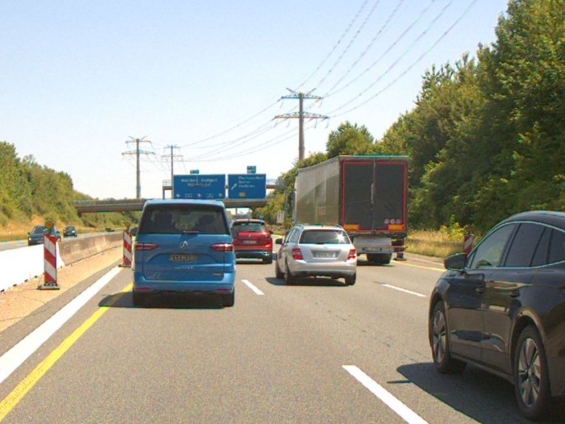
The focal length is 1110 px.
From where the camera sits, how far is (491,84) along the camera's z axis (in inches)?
2740

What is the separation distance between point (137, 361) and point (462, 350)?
352 cm

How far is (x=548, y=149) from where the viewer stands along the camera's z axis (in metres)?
55.2

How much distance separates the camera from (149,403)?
9.23 metres

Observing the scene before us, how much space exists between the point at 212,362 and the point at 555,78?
49.0m

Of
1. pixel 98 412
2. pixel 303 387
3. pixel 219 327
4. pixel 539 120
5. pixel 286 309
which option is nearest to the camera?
pixel 98 412

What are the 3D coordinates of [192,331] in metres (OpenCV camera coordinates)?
(-1.26, 1.59, 15.48)

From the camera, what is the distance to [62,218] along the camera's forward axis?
24.3 meters

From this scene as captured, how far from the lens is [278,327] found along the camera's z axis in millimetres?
16233

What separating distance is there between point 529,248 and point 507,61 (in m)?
60.5

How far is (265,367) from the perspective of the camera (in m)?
11.6

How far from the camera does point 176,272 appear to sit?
63.8 ft

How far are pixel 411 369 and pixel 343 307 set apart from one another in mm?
8481

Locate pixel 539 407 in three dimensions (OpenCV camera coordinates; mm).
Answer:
(1998, 1451, 8812)

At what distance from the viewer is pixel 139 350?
13.0 meters

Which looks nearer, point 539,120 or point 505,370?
point 505,370

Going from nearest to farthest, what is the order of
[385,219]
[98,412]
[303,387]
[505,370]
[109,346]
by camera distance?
[98,412] → [505,370] → [303,387] → [109,346] → [385,219]

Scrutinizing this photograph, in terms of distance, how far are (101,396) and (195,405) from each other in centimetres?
86

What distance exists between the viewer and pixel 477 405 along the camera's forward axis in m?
9.53

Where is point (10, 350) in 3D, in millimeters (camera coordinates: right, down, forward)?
(-3165, 1541, 12702)

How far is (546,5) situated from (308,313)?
5340 cm

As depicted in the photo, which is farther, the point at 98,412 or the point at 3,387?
the point at 3,387

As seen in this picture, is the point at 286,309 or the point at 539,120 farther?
the point at 539,120
